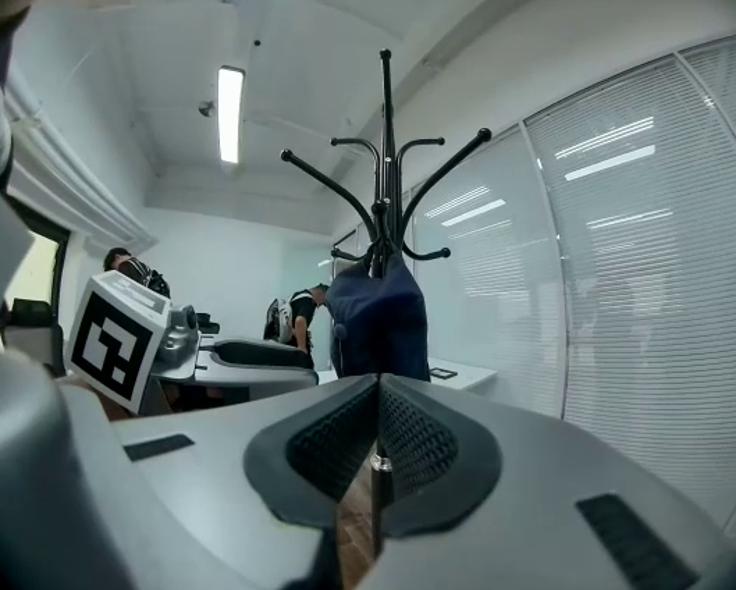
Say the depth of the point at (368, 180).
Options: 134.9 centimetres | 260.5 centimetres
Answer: 260.5 centimetres
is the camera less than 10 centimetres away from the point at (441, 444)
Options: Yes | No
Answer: Yes
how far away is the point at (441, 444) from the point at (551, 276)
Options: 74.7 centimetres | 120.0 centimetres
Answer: 120.0 centimetres
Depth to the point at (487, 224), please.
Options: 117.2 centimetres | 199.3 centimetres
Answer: 117.2 centimetres
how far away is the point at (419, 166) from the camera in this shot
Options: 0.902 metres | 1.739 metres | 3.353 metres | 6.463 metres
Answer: 1.739 metres
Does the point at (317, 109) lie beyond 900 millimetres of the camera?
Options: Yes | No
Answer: Yes
